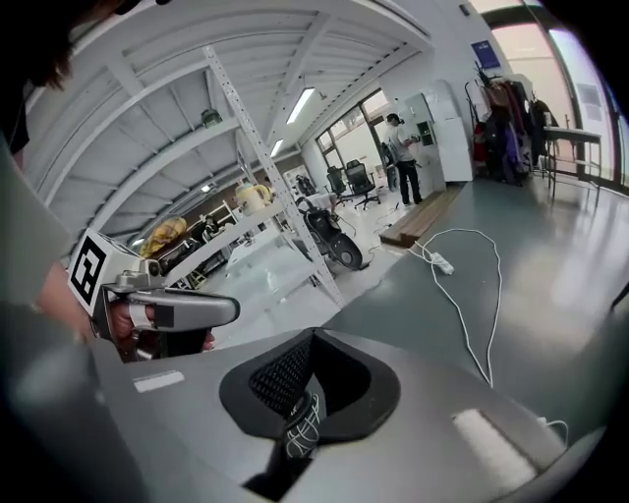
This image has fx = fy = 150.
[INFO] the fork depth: not in frame
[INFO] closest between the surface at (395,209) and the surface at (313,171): the surface at (395,209)
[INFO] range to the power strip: 74.7 cm
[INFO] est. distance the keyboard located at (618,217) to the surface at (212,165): no keyboard in view
